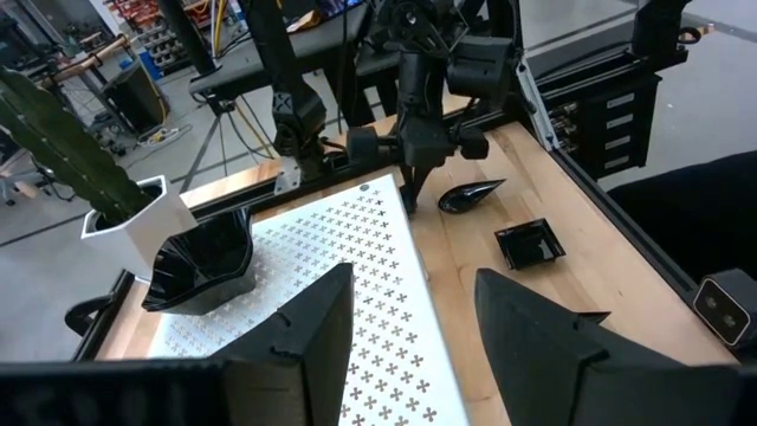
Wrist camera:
Depth-wise, along the approach, the white board seen at (376, 284) lies in front of the fingers by 148 mm.
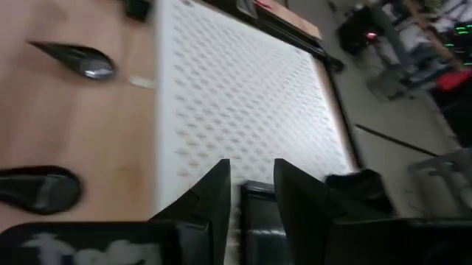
Depth-wise, along the approach, the small square plate seen at (257, 202) lies in front of the fingers by 48 mm.
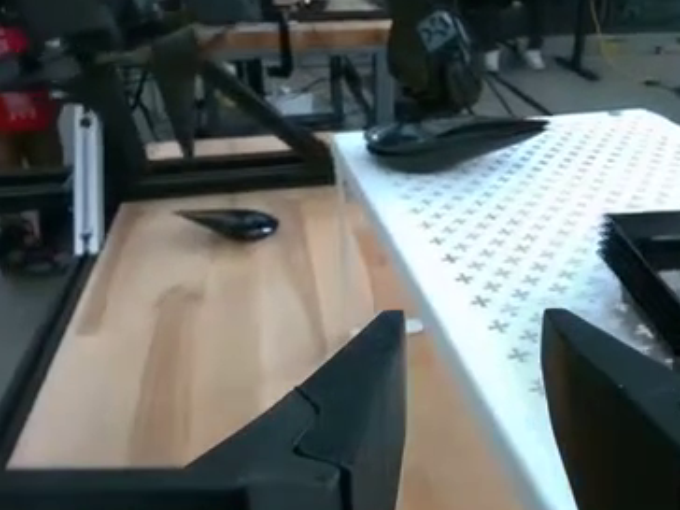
Depth-wise, along the approach, the teardrop plate seen at (453, 135) lies in front of the fingers by 227 mm.
